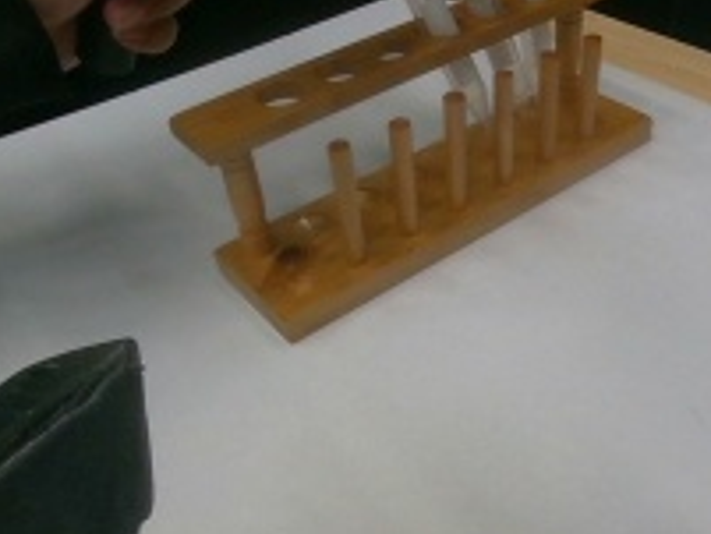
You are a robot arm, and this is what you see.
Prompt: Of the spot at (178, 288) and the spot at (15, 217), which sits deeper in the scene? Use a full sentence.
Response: Comparing the spot at (15, 217) and the spot at (178, 288), the more distant object is the spot at (15, 217).

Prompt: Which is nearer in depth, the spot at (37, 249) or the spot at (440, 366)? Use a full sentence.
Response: From the camera's viewpoint, the closer of the spot at (37, 249) and the spot at (440, 366) is the spot at (440, 366).

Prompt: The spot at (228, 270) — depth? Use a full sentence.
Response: In this image, the depth of the spot at (228, 270) is roughly 37.0 cm.

